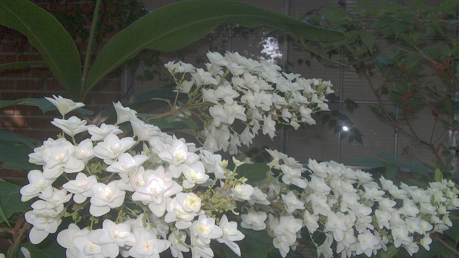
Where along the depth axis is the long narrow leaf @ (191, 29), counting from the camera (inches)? approximately 22.6 inches
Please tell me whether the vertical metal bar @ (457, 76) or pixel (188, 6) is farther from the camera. the vertical metal bar @ (457, 76)
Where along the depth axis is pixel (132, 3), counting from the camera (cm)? approximately 153.4 centimeters
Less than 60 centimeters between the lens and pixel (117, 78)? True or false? false
